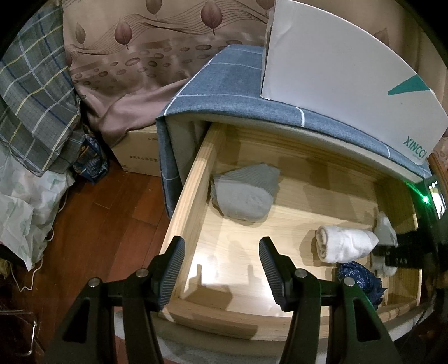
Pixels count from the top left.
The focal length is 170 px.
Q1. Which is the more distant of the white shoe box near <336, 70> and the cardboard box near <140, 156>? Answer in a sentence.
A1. The cardboard box is further away.

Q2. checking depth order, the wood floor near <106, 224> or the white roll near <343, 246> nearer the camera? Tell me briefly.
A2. The white roll, I think.

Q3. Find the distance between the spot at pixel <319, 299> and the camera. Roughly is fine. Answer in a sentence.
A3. The spot at pixel <319, 299> sits about 5 cm away.

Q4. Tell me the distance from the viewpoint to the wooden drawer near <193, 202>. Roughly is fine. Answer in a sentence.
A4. The camera is 17 cm from the wooden drawer near <193, 202>.

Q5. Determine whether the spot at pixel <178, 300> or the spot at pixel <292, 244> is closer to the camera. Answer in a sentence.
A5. The spot at pixel <178, 300> is nearer.

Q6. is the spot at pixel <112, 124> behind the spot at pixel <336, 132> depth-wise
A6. yes

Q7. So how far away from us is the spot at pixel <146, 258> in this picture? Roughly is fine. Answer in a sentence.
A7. It's about 49 cm away.

